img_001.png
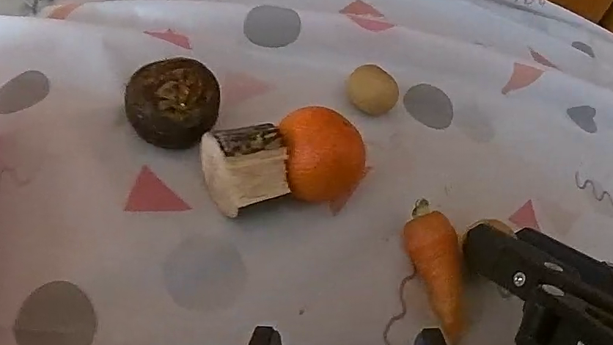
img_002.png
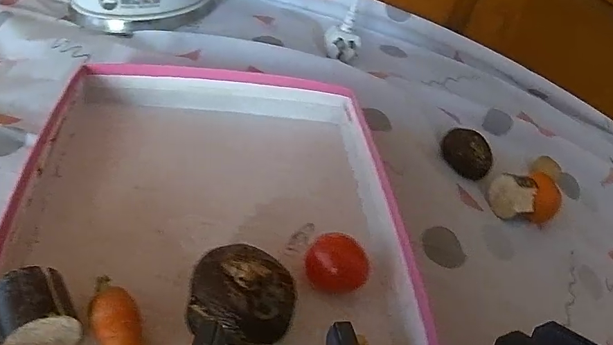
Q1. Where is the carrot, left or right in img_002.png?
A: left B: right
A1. A

